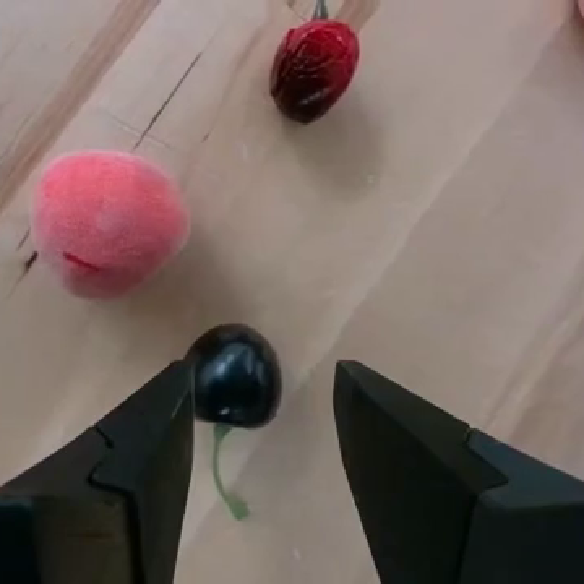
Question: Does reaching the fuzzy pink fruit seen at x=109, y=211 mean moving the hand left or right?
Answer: left

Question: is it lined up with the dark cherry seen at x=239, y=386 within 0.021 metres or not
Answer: Yes

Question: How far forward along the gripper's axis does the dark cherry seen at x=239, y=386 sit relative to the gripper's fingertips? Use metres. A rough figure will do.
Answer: 0.01

